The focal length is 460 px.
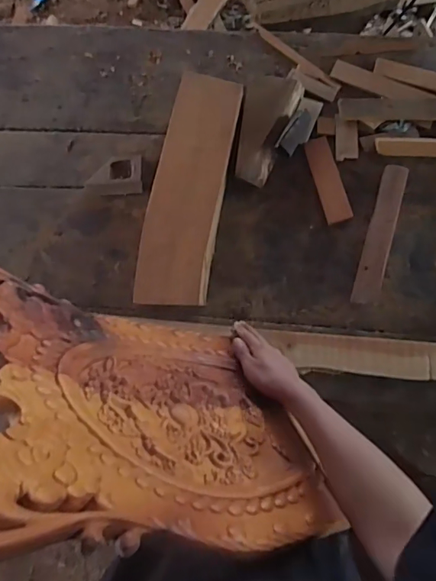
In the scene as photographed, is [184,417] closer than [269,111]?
Yes

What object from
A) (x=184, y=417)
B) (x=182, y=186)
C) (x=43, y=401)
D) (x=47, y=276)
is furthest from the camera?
(x=47, y=276)

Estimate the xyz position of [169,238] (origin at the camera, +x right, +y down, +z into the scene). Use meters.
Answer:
(-0.087, -0.105, 0.864)

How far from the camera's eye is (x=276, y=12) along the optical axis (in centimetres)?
102.0

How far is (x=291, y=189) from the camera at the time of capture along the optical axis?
926 mm

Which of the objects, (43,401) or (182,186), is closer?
(43,401)

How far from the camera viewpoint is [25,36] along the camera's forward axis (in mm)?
1010

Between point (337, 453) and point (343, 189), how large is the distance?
51.1 centimetres

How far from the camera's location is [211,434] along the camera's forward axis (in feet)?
2.036

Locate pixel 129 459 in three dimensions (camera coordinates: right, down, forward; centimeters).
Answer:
(-8.0, 15.4, 48.5)

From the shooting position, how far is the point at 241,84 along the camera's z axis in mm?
900

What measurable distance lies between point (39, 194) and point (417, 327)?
2.656ft

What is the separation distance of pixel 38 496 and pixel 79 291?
1.983 feet

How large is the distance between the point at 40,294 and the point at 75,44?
2.314 ft

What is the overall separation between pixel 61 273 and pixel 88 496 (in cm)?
61.0

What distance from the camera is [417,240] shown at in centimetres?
90.6

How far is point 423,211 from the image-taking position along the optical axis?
0.916 m

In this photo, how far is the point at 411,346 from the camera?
2.779 feet

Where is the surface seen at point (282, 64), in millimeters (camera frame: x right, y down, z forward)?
(148, -520, 964)

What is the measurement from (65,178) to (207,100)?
34.3 cm

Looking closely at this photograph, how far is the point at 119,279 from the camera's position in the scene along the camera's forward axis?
0.933 metres

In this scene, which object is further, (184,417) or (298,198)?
(298,198)

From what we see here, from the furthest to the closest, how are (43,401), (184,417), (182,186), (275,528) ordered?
(182,186), (184,417), (275,528), (43,401)
